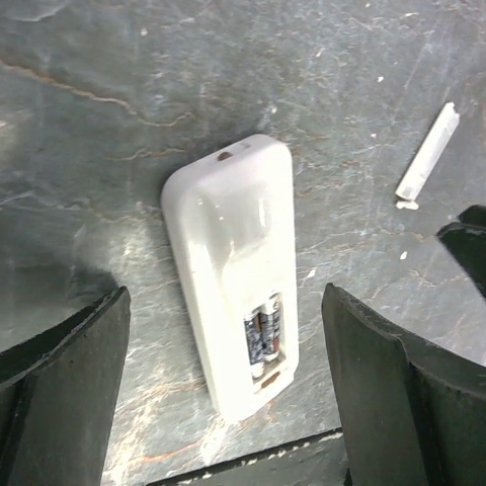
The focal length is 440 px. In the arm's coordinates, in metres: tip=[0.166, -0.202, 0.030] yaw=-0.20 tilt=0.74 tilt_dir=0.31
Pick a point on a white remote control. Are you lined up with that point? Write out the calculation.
White remote control: at (229, 265)
Where the gripper would land if it went straight down: (219, 296)
Error right in the picture ≈ 0.005 m
Error up in the picture ≈ 0.010 m
Picture right, in the arm's axes = (cos(yaw), sin(yaw)) = (cos(-0.20), sin(-0.20)) = (0.980, -0.199)
Picture up, in the arm's axes = (-sin(yaw), cos(yaw)) = (0.199, 0.980)
Move = error right × picture right + error up × picture up = 0.005 × (0.980, -0.199) + 0.010 × (0.199, 0.980) = (0.007, 0.009) m
Target = tip + move = (0.166, -0.202) + (0.007, 0.009) = (0.173, -0.193) m
Length of the move = √(0.007² + 0.009²) = 0.011 m
Lined up (within 0.02 m)? 0.011 < 0.02, so yes
